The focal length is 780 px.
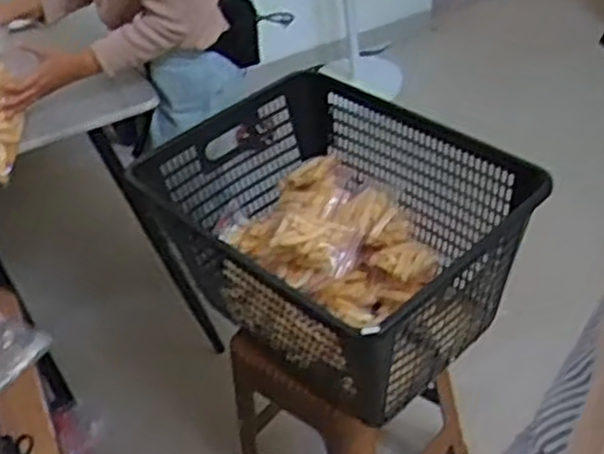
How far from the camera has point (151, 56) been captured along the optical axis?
1.39 metres

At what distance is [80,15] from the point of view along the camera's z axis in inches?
59.27

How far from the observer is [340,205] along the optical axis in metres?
1.34

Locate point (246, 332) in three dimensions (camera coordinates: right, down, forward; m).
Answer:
(-0.094, 0.177, 1.313)

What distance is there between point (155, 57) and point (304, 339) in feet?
1.88

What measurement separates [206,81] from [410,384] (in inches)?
26.84

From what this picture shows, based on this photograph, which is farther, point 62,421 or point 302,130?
point 62,421

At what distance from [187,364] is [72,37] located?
0.76 metres

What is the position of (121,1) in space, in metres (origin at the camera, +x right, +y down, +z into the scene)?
(-0.322, -0.402, 1.406)

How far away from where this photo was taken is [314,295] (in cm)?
128.5

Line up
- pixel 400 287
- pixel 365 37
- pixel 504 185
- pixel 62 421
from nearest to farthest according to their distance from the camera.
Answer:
pixel 504 185 < pixel 400 287 < pixel 62 421 < pixel 365 37

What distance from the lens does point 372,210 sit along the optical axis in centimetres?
127.6

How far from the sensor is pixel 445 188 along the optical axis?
125.8 centimetres

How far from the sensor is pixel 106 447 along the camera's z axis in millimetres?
1603

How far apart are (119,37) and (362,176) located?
48.5 cm

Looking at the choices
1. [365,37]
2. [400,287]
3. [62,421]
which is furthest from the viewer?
[365,37]

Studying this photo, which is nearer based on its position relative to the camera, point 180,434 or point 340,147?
point 340,147

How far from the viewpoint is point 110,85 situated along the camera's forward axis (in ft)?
4.55

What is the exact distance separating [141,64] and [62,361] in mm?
631

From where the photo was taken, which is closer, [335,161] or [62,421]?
[335,161]

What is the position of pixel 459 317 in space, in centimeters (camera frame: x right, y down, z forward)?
(24.6, 14.1, 120.7)

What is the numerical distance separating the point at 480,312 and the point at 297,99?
48.8 centimetres

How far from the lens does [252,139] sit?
1.36 m
